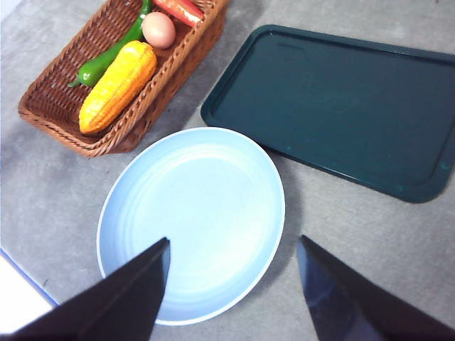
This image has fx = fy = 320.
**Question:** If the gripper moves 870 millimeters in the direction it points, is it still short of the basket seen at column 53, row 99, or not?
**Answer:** No.

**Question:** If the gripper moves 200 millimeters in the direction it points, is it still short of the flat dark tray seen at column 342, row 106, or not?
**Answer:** Yes.

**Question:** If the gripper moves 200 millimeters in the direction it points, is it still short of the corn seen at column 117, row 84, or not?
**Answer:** Yes.

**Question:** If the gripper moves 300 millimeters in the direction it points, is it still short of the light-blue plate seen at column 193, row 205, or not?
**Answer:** No.

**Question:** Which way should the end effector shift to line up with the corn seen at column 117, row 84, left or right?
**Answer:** Left.

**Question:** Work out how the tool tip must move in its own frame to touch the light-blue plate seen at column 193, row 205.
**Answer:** Left 44 millimeters; down 89 millimeters; forward 203 millimeters.

